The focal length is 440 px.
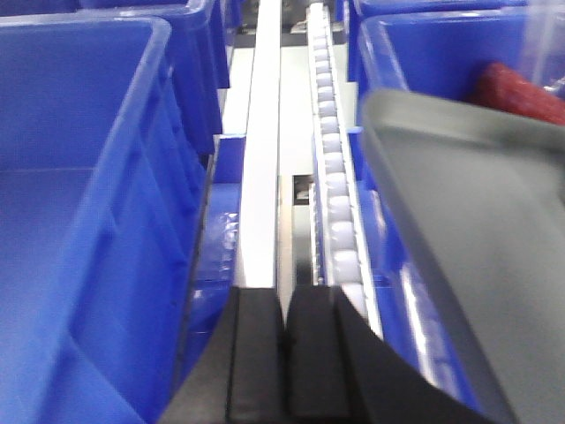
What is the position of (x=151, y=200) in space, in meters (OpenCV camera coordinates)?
(-0.090, 0.001, 0.299)

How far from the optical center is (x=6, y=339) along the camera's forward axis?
1.127 feet

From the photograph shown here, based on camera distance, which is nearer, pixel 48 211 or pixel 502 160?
pixel 502 160

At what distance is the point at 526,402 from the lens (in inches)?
7.65

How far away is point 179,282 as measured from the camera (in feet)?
1.211

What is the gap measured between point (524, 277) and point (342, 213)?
0.692ft

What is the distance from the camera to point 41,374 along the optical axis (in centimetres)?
16.5

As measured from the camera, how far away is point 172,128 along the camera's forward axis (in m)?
0.353

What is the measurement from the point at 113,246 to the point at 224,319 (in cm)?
15.3

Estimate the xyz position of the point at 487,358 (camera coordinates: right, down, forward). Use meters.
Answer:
(0.097, 0.075, 0.206)

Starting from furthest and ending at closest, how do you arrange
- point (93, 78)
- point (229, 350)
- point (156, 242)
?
1. point (93, 78)
2. point (156, 242)
3. point (229, 350)

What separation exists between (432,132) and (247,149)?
223 mm

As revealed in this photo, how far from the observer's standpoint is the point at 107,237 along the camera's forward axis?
8.86 inches

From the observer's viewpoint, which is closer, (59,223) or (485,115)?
(485,115)

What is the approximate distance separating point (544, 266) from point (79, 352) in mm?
252

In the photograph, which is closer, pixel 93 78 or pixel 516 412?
pixel 516 412

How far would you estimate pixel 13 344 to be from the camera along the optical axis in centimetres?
34.9

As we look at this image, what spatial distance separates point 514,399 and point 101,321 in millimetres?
197

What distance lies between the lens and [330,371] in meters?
0.087

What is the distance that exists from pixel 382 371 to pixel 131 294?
0.211m

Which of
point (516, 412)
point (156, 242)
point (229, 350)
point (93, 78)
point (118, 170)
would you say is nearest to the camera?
point (229, 350)

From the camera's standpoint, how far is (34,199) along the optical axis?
0.437 meters

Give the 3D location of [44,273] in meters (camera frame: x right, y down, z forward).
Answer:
(-0.212, 0.067, 0.388)
